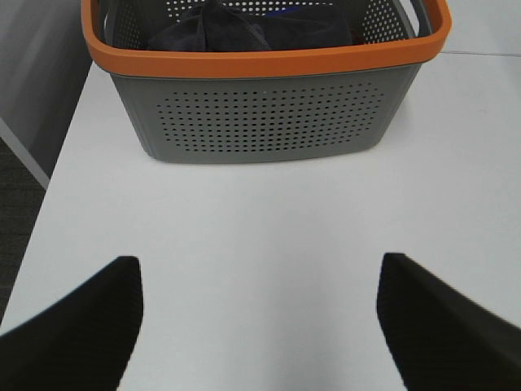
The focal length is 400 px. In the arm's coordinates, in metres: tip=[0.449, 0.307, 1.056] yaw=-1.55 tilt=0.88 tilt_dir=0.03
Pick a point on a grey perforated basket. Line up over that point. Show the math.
Grey perforated basket: at (189, 120)
Spot straight below the gripper: (253, 371)
Gap right in the image: about -0.075 m
Gap up in the image: about 0.247 m
Image right, in the arm's axes = (cos(yaw), sin(yaw)) = (cos(-1.55), sin(-1.55)) = (0.021, -1.000)
Image up, in the arm's axes = (-sin(yaw), cos(yaw)) = (1.000, 0.021)
Move = gap right * image right + gap up * image up = -0.075 * (0.021, -1.000) + 0.247 * (1.000, 0.021) = (0.245, 0.080) m
Target = tip + move = (0.449, 0.307) + (0.245, 0.080) = (0.694, 0.387) m
Length of the move = sqrt(0.245^2 + 0.080^2) = 0.258 m
Lined up already (within 0.02 m)? 0.258 >= 0.02, so no
